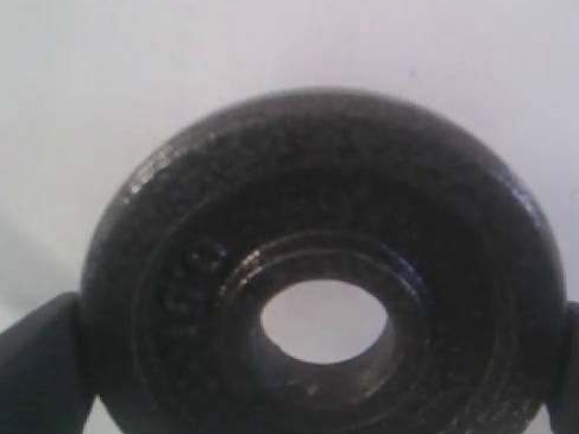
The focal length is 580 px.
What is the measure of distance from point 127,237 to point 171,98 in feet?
0.22

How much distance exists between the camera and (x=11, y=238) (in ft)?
0.54

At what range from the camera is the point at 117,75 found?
0.495 ft

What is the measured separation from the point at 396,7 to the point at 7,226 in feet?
0.39

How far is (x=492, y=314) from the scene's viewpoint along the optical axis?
9.6 cm

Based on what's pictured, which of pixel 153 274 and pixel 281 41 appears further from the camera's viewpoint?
pixel 281 41

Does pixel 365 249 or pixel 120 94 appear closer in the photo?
pixel 365 249

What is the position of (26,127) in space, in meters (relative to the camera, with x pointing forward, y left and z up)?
(0.156, 0.068, 0.023)

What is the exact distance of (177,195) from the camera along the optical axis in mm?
93

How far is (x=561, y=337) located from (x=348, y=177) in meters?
0.05

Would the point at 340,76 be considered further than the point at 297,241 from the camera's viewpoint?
Yes

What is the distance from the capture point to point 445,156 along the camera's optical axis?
90 millimetres

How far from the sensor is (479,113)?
151mm

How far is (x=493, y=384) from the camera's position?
0.327 ft

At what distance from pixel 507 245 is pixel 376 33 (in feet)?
0.24

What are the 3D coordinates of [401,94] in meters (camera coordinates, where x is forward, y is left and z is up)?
(0.150, -0.029, 0.032)

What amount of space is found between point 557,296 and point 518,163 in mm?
67

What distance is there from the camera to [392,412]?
0.337 ft

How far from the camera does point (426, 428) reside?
103mm

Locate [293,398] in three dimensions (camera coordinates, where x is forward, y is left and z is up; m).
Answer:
(0.104, -0.001, -0.032)
